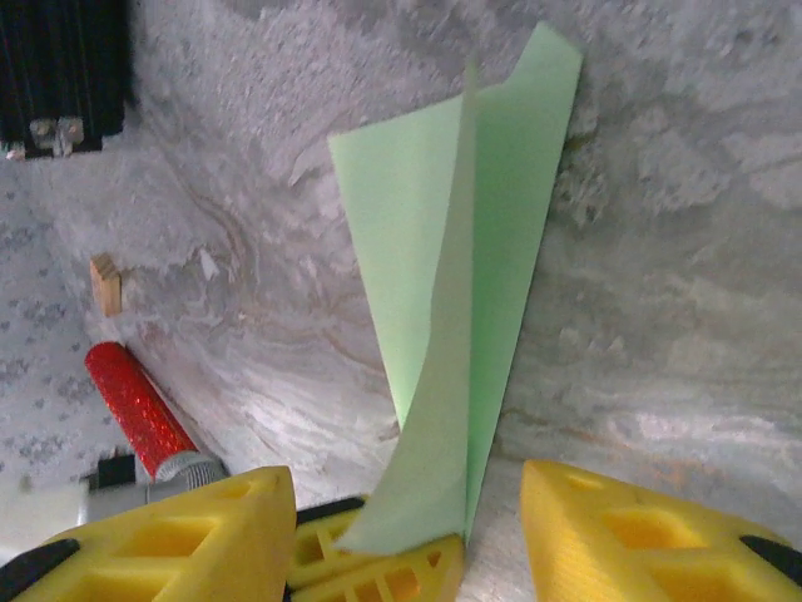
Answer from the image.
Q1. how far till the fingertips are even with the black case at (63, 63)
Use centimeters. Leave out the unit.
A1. 19

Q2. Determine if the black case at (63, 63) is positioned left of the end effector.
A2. yes

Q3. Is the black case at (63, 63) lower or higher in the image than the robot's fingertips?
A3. higher

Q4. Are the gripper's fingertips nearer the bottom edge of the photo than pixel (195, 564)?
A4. no

